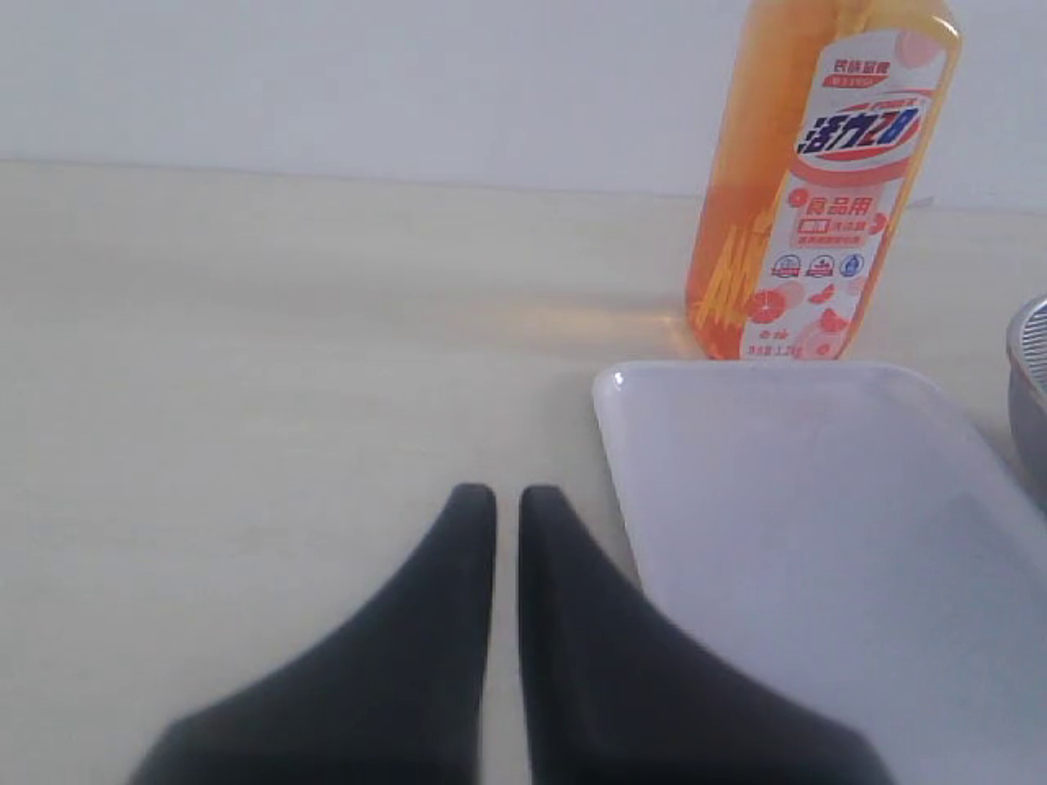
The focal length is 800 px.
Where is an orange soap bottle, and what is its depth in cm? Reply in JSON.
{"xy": [820, 179], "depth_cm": 40.6}
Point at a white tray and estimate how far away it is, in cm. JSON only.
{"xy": [817, 540], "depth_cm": 36.3}
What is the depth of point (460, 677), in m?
0.07
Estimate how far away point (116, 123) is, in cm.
64.5
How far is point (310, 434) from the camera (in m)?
0.40
